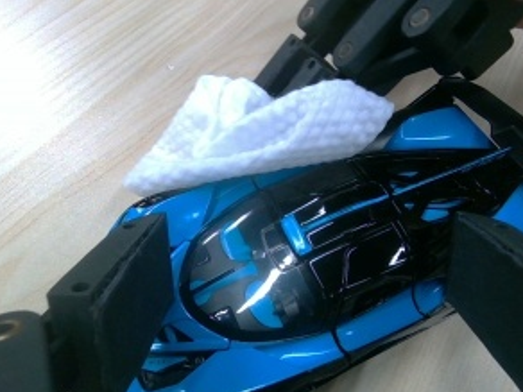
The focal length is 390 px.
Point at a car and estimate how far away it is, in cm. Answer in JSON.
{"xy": [310, 244], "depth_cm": 9.9}
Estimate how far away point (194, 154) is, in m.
0.12
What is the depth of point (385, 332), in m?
0.10
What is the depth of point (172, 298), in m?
0.10
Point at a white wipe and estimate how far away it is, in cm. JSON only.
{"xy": [239, 133], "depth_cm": 11.3}
